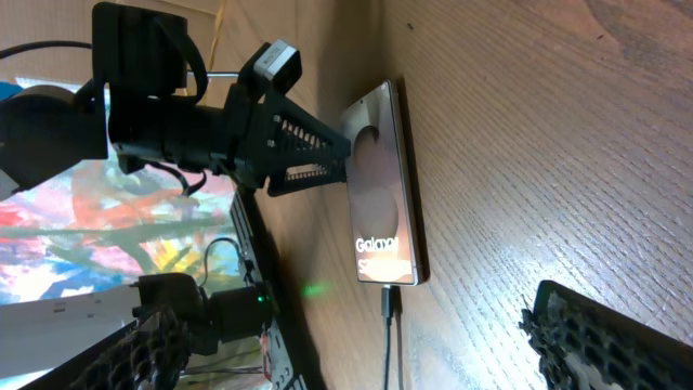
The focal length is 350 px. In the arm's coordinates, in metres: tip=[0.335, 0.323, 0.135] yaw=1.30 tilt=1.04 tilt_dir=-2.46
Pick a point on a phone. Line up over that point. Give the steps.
Phone: pixel (383, 223)
Where the gripper would land: (572, 278)
Offset right in the picture: about -0.136 m
Offset up in the picture: about 0.029 m
Picture right, in the arm's axes = (cos(yaw), sin(yaw)) = (cos(1.30), sin(1.30)) = (0.267, 0.964)
Picture up, in the arm's axes = (-sin(yaw), cos(yaw)) = (-0.964, 0.267)
Move = offset right * picture right + offset up * picture up = -0.136 * (0.267, 0.964) + 0.029 * (-0.964, 0.267) = (-0.064, -0.123) m
Goal = tip + move = (0.335, 0.323) + (-0.064, -0.123) = (0.271, 0.200) m
Length of the move = sqrt((-0.064)^2 + (-0.123)^2) = 0.139 m
Lined up before moving (within 0.02 m)? 0.139 >= 0.02, so no
